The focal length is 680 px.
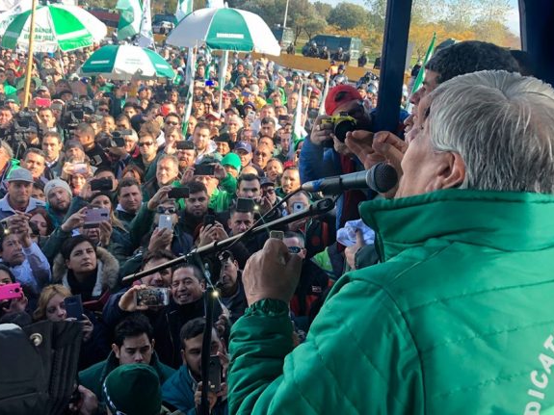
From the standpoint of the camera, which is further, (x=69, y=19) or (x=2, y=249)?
(x=69, y=19)

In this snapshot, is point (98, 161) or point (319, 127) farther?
point (98, 161)

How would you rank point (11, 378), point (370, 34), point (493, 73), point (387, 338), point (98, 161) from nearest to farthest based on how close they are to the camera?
point (11, 378)
point (387, 338)
point (493, 73)
point (98, 161)
point (370, 34)

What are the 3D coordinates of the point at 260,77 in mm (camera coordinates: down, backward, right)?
(-3377, -17529, -427)

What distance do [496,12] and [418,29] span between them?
135cm

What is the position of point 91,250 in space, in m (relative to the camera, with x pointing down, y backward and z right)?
(0.27, -4.13, -1.15)

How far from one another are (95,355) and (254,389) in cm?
259

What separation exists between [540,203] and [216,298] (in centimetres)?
117

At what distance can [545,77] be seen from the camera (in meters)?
2.67

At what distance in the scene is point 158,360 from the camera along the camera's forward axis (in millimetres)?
3417

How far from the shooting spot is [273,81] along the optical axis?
60.0 ft

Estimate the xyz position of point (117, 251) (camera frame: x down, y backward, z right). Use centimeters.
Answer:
(31, -468, -112)

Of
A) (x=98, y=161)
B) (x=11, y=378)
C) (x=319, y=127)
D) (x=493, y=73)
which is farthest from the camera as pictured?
(x=98, y=161)

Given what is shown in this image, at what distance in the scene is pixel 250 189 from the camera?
5339 millimetres

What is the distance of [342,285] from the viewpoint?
105cm

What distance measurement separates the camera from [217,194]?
568 cm

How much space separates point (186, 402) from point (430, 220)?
2.31 metres

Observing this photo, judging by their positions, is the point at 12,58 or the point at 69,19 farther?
the point at 12,58

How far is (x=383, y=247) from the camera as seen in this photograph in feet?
3.59

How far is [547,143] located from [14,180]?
15.4 ft

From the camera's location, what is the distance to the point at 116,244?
15.5 ft

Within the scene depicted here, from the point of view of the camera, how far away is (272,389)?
106cm

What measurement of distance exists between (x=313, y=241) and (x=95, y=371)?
1.47 m
